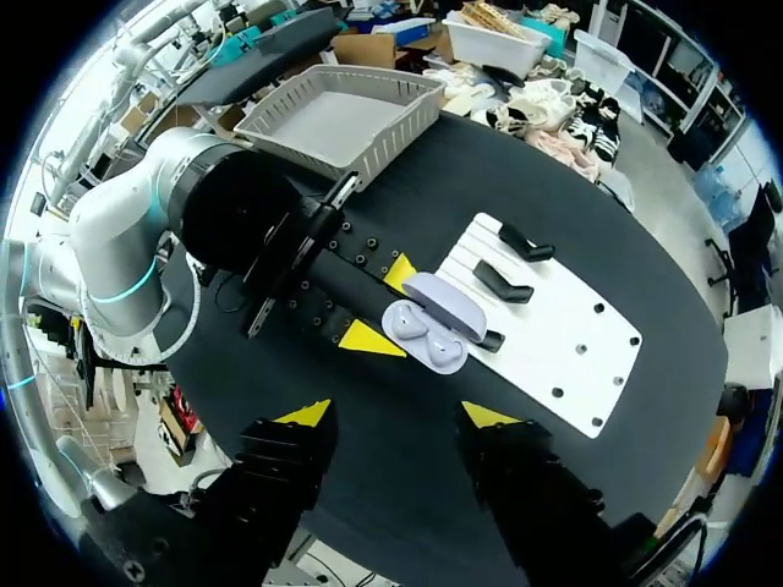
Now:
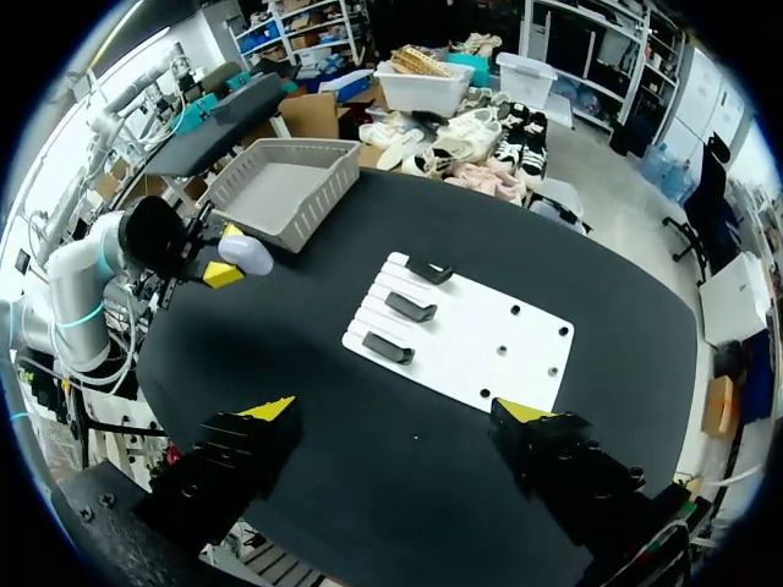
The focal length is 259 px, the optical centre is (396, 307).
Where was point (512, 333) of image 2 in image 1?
[591, 332]
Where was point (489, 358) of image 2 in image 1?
[568, 356]
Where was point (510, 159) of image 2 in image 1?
[584, 138]
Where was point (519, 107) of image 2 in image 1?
[594, 87]
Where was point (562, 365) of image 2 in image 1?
[626, 375]
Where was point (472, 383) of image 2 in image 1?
[546, 379]
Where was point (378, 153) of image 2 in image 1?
[444, 100]
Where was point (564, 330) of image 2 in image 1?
[635, 340]
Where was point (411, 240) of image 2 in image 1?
[497, 203]
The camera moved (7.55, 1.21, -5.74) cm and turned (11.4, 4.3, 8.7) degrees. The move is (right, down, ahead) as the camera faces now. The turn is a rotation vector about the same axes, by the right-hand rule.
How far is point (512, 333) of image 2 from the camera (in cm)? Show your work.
In image 1: (591, 332)
Lens distortion: too large to triangulate
Estimated depth ≈ 32.2 cm
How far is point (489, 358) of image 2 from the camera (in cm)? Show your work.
In image 1: (568, 356)
Lens distortion: too large to triangulate
Estimated depth ≈ 31.4 cm
